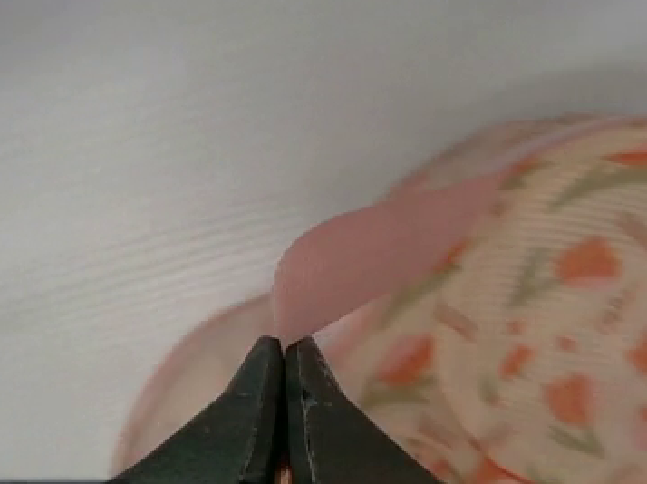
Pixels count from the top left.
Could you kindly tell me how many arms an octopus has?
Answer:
Eight arms
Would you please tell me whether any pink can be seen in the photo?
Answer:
Yes, it can.
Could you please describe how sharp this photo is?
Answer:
The photo is rather soft and blurry, with little fine detail visible.
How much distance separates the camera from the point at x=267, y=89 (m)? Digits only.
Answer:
0.311
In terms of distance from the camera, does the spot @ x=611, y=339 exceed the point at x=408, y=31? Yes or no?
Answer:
no
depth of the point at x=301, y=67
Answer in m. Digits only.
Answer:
0.311
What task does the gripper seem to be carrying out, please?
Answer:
Grasping a piece of thin, flexible material
